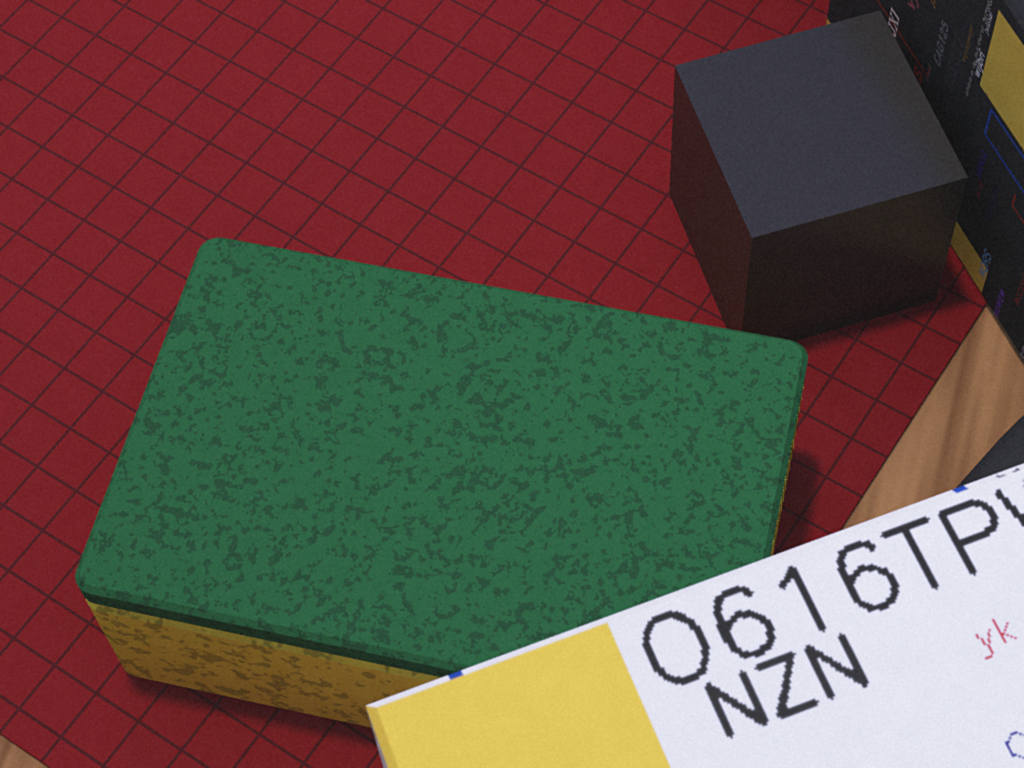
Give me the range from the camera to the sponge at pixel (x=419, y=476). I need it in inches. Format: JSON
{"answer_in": 12.7}
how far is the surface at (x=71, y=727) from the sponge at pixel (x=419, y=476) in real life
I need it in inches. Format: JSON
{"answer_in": 3.1}
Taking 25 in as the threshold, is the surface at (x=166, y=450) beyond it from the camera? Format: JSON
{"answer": false}
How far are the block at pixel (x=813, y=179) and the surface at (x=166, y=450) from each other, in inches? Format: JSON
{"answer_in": 4.7}
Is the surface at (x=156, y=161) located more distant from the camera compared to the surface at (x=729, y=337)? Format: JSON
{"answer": true}
